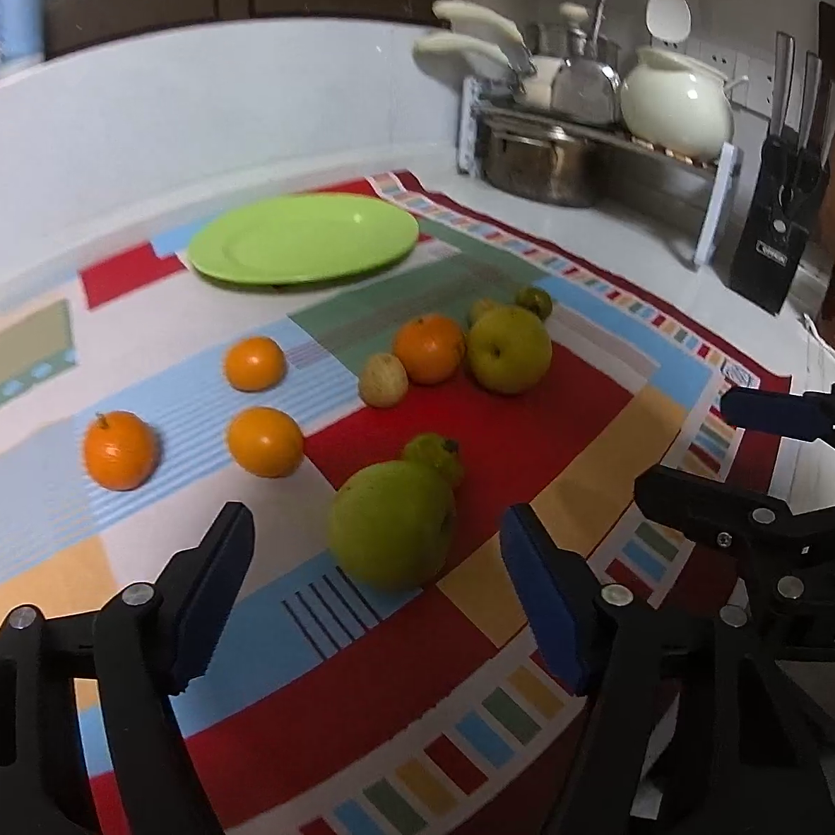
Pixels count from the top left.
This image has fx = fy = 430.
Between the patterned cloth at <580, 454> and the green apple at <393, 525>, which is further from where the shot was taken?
The patterned cloth.
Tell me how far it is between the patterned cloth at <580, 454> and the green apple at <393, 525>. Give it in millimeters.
~129 millimeters.
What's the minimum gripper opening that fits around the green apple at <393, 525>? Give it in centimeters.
~4.4 centimeters.
